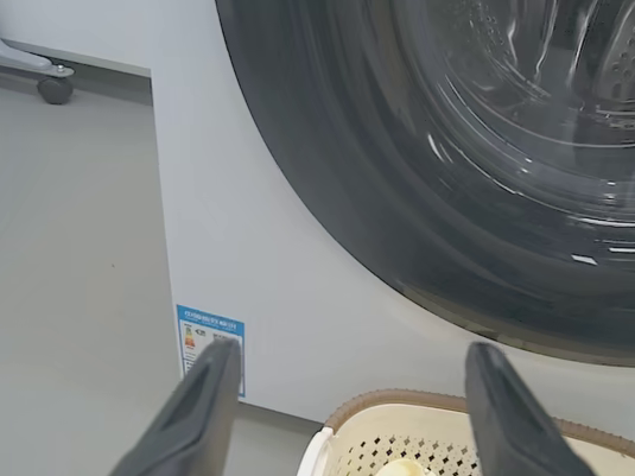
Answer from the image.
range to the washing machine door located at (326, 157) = 36 centimeters
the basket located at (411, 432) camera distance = 45 centimeters
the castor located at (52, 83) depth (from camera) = 107 centimeters
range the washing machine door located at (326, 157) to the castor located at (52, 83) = 88 centimeters
